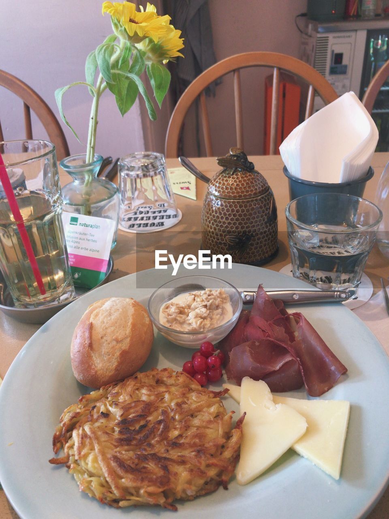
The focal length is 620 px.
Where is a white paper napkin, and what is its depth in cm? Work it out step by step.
Position in the image: (332, 142)
Edges: (289, 170), (370, 118)
Size in the image = √((370 - 289)² + (170 - 118)²) = 96 px
Physical size ≈ 9.5 cm
Distance from the camera = focal length × physical size / size in the image = 620 × 9.5 / 96 = 61.4 cm
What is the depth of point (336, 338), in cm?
50.2
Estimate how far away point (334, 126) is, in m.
0.604
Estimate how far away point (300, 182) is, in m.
0.590
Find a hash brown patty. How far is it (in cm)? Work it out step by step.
Position in the image: (149, 441)
Edges: (54, 446), (240, 436)
Size in the image = √((240 - 54)² + (446 - 436)²) = 186 px
Physical size ≈ 12.8 cm
Distance from the camera = focal length × physical size / size in the image = 620 × 12.8 / 186 = 42.7 cm
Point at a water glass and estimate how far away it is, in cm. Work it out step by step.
Position in the image: (331, 237)
Edges: (323, 288), (338, 194)
Size in the image = √((338 - 323)² + (288 - 194)²) = 95 px
Physical size ≈ 8.7 cm
Distance from the camera = focal length × physical size / size in the image = 620 × 8.7 / 95 = 56.8 cm
